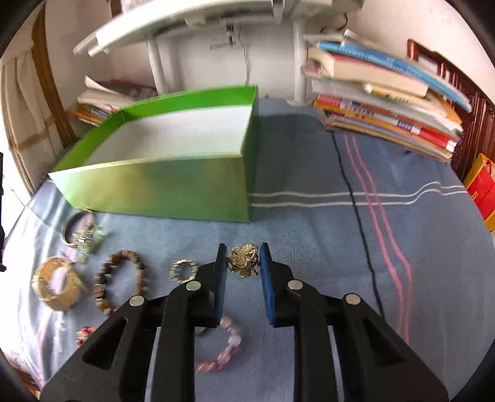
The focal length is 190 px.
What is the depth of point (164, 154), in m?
0.265
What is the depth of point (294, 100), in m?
0.387
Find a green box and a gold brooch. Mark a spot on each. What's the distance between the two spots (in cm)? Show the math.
Green box: at (176, 155), depth: about 12.6 cm
Gold brooch: at (243, 261), depth: about 11.8 cm
Difference across the image: about 8.5 cm
Depth difference = 12.6 - 11.8 = 0.8 cm
Straight-line distance = sqrt(difference across the image^2 + depth difference^2) = sqrt(8.5^2 + 0.8^2) = 8.5 cm
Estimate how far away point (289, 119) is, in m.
0.307
